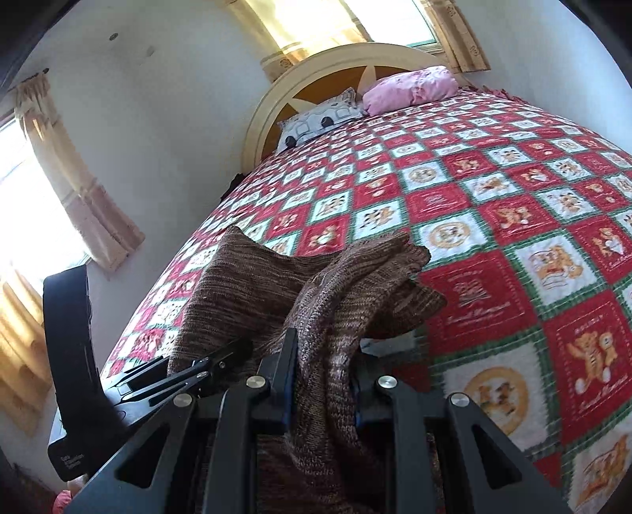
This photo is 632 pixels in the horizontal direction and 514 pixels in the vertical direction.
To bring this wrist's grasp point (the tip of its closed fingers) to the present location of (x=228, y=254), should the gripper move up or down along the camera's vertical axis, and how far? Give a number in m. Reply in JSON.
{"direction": "up", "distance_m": 0.052}

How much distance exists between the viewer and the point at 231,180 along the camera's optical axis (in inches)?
77.31

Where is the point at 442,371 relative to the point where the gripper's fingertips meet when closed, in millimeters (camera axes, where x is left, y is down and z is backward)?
(-87, 34, -16)

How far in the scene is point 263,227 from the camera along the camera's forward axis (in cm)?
52.3

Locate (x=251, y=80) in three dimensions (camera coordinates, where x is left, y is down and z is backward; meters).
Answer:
(0.507, -1.444, -1.363)

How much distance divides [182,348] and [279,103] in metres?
1.815

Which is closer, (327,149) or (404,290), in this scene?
(404,290)

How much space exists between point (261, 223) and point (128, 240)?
129.5 centimetres

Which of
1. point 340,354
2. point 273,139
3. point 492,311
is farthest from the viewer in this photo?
point 273,139

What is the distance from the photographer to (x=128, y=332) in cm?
54.2

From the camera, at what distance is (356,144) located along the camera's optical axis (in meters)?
0.760

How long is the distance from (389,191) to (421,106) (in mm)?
893

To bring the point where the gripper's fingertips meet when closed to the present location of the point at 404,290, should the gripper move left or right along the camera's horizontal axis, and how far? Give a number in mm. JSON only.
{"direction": "right", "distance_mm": 47}

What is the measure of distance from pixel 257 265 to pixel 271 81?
5.967ft

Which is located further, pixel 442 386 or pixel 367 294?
pixel 442 386

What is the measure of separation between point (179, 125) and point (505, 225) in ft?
7.857

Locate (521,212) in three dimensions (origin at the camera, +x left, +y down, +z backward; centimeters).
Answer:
(-24.7, -7.1, -21.2)

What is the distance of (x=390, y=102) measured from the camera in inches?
40.07

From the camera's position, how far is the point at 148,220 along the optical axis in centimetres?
142.6

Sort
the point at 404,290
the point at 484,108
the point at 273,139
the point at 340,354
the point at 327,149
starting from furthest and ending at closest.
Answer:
1. the point at 273,139
2. the point at 327,149
3. the point at 484,108
4. the point at 404,290
5. the point at 340,354

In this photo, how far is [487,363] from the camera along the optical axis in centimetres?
12.9

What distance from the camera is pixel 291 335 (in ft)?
0.333

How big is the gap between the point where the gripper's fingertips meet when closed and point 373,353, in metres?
0.078

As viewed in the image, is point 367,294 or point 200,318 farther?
point 200,318

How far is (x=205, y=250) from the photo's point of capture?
2.144ft

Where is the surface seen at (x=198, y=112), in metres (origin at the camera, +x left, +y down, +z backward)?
(1.020, -1.355, -1.549)

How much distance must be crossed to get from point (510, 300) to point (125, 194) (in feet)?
6.476
